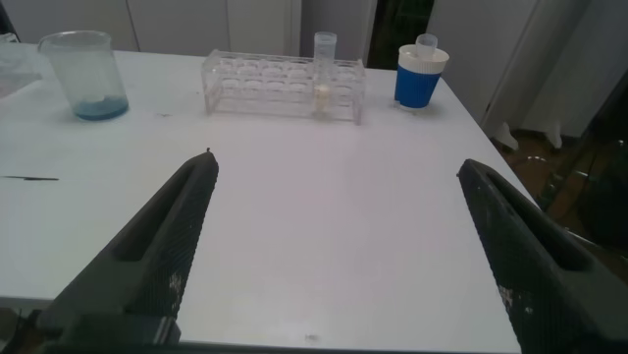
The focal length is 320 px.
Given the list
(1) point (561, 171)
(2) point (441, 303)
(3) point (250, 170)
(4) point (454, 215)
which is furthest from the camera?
(1) point (561, 171)

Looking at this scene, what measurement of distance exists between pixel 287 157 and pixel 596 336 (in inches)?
14.44

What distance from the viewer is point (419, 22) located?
2.530m

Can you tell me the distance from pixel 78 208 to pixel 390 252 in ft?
1.049

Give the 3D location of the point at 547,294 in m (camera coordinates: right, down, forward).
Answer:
(0.054, 0.026, 0.072)

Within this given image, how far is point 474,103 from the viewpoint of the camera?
159.6 cm

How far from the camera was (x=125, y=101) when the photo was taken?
1.542 ft

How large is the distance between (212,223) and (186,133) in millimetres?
179

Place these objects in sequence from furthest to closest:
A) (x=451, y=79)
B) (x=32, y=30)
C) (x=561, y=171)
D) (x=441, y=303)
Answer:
(x=451, y=79) → (x=32, y=30) → (x=561, y=171) → (x=441, y=303)

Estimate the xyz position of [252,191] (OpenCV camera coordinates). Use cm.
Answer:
(-6.7, 1.2, 36.2)

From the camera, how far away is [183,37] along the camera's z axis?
134.9 cm

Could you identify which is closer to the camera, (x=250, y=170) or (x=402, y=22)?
(x=250, y=170)

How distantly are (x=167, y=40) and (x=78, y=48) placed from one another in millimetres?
1103

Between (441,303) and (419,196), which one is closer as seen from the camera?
(441,303)

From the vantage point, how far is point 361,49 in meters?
1.194

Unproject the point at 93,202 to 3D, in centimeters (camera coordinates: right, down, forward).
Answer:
(-23.1, 2.3, 33.4)

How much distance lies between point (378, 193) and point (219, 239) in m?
0.184

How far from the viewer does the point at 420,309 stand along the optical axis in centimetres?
26.7

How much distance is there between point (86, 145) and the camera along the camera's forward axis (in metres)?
0.410

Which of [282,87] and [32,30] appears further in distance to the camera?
[32,30]

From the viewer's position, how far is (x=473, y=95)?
1.575m

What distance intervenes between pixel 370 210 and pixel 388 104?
0.269 metres

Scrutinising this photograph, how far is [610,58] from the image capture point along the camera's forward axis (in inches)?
60.20
